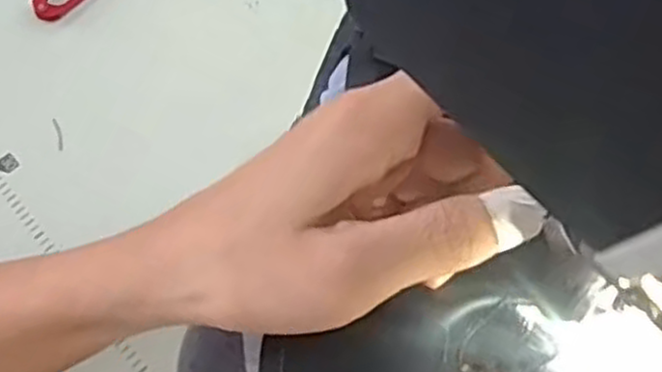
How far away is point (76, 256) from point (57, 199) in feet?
0.677

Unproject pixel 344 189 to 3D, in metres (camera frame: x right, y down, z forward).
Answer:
(0.003, 0.001, 0.224)

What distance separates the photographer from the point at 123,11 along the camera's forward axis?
47.9cm

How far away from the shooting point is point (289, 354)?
25.0 cm

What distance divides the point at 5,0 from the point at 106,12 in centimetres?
7.2

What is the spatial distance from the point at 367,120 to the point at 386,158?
0.54 inches

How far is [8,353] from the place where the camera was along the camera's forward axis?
25.9cm

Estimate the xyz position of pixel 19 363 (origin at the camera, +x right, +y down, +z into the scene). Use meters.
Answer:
(-0.116, 0.066, 0.268)

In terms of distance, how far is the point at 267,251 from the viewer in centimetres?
22.2

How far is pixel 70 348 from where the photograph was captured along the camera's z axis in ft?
0.849

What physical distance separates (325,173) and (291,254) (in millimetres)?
27

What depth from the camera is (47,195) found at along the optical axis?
44.0 cm

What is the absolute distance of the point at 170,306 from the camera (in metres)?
0.232

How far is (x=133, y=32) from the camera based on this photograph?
1.559ft

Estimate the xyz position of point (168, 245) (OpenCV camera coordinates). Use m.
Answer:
(-0.053, 0.019, 0.237)

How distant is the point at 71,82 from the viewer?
458mm
